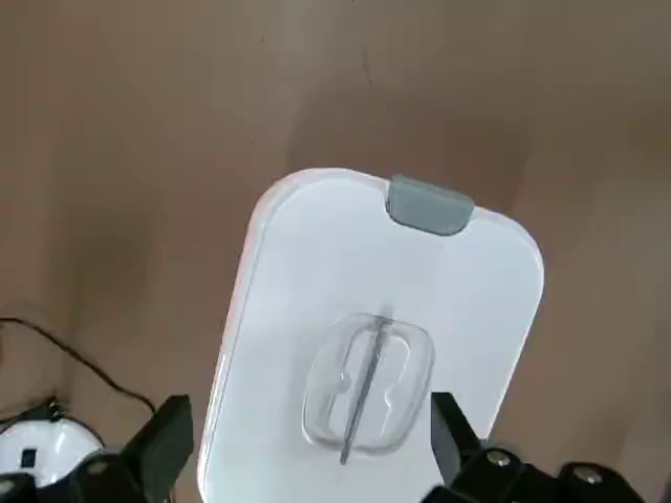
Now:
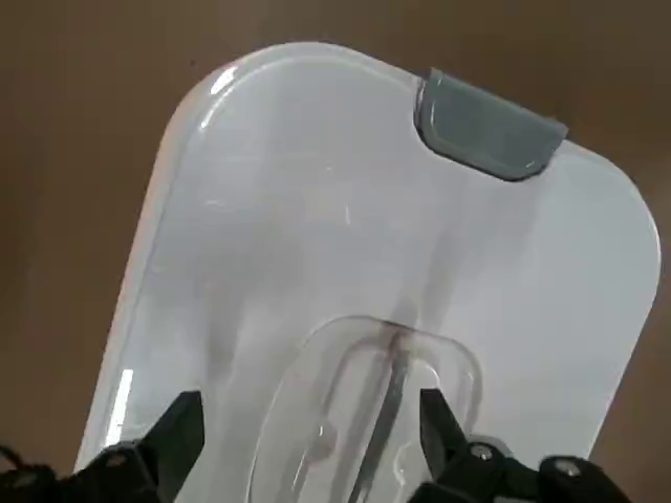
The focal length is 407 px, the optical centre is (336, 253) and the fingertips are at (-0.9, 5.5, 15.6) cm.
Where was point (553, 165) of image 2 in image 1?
[469, 225]
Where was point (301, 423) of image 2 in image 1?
[331, 372]
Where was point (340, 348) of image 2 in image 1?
[350, 330]
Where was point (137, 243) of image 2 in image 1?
[237, 289]
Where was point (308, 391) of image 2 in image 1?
[334, 354]
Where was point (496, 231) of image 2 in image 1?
[438, 264]
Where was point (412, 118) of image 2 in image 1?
[384, 206]
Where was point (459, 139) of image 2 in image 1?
[411, 217]
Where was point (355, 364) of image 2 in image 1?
[360, 339]
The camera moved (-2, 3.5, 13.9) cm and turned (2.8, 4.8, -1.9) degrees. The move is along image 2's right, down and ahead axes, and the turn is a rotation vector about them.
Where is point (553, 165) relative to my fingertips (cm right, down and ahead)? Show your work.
Match in image 1: (469, 225)
Lens distortion: small
Without the rotation = (469, 225) rotated by (-2.8, -4.8, 1.9) degrees = (432, 249)
Shift in x = 432 - 553 = -121 px
Pixels from centre = 432 - 336 = 96 px
Depth = (focal length * move right - pixels from centre * move ahead) / shift = (407 * (-2) - 96 * 13.9) / (-121) = (-814 - 1334.4) / (-121) = -2148.4 / (-121) = 17.8 cm
Right of the camera = (x - centre x) * depth / focal length = (553 - 336) * 17.8 / 407 = 9.5 cm
Down from the camera = (y - centre y) * depth / focal length = (165 - 253) * 17.8 / 407 = -3.8 cm
From the fingertips = (right, down, depth) - fingertips = (9.5, -3.8, 17.8) - (-0.9, 5.5, 15.6) = (10.4, -9.3, 2.2) cm
If I closed now, would that point be between the fingertips? no
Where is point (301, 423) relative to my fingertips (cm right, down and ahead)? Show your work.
Match in image 1: (331, 372)
Lens distortion: small, but the parallax is too slight for a reliable depth
Estimated depth ~ 18.0 cm
Right of the camera = (x - centre x) * depth / focal length = (301 - 336) * 18.0 / 407 = -1.5 cm
Down from the camera = (y - centre y) * depth / focal length = (423 - 253) * 18.0 / 407 = 7.5 cm
From the fingertips = (right, down, depth) - fingertips = (-1.5, 7.5, 18.0) - (-0.9, 5.5, 15.6) = (-0.6, 2.0, 2.4) cm
If I closed now, would that point be between the fingertips? no
